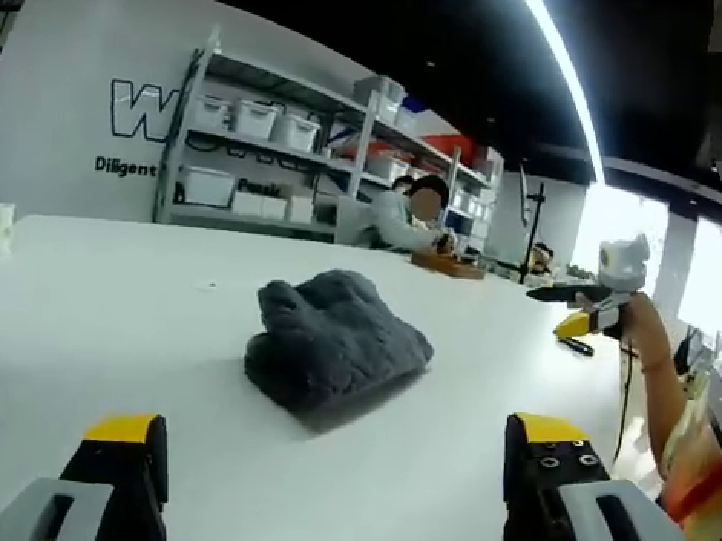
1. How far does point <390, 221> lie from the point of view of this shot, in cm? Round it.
162 centimeters.
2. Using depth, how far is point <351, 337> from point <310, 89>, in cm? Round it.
261 centimeters.
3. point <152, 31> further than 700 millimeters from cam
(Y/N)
Y.
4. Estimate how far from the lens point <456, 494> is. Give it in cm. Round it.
19 centimeters.
